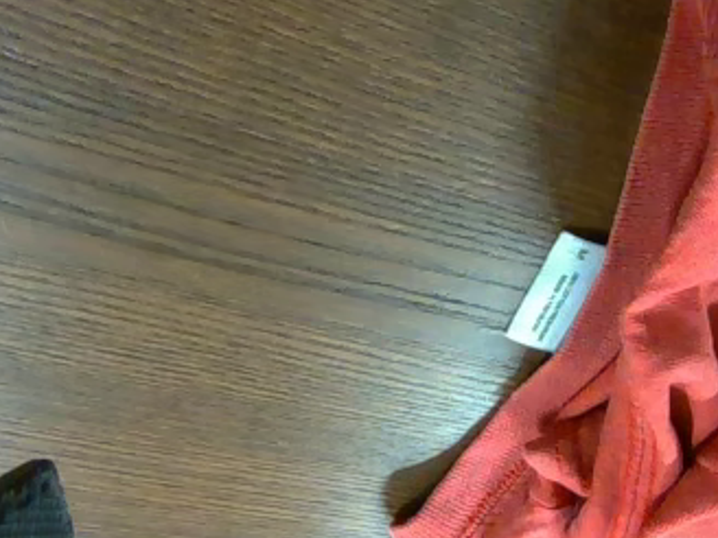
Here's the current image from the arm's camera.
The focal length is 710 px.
The axial distance from the jaws to the small white label is 9 cm.
Aligning the TCP with the small white label requires a shift to the right.
